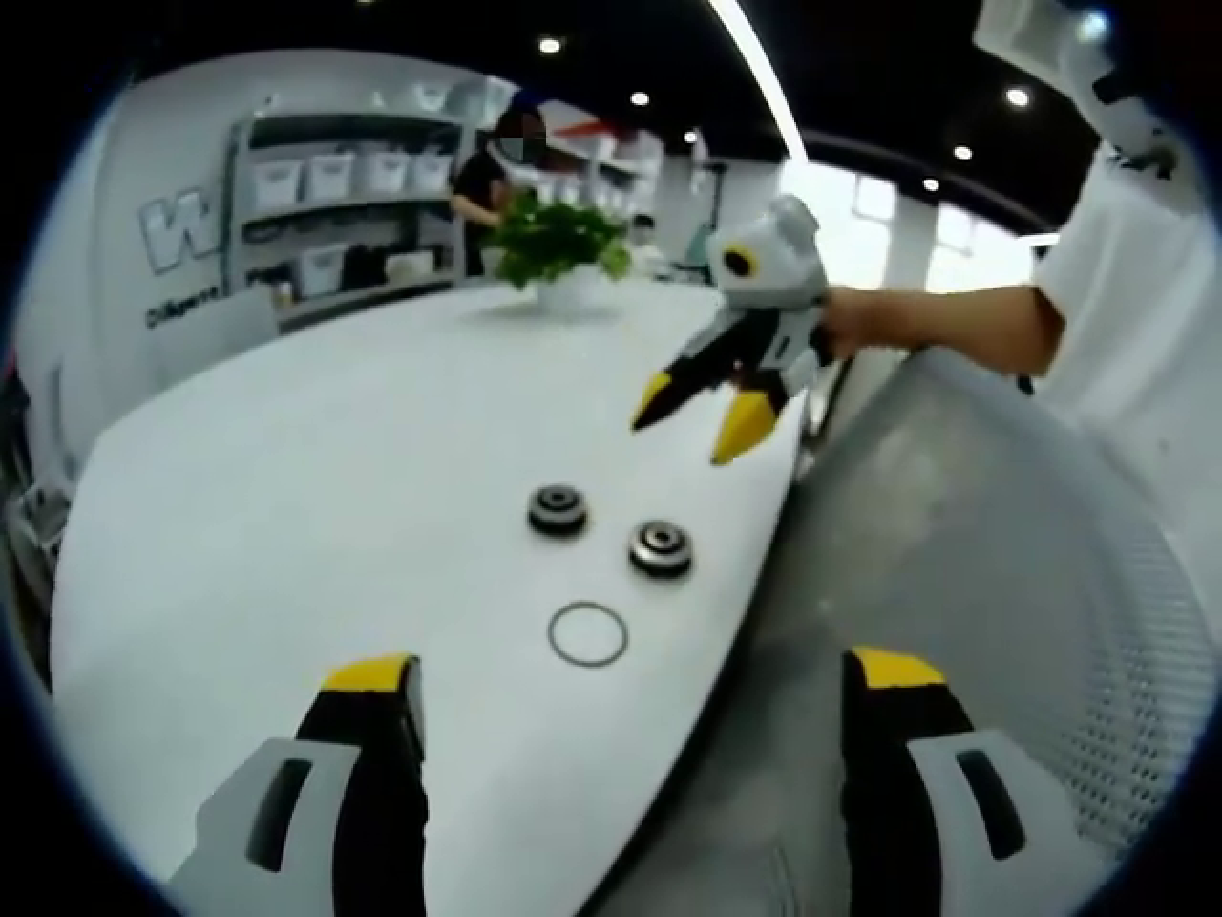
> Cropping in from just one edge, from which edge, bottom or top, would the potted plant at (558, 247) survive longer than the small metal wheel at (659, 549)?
bottom
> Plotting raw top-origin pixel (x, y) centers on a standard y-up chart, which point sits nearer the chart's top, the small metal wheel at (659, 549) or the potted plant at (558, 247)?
the small metal wheel
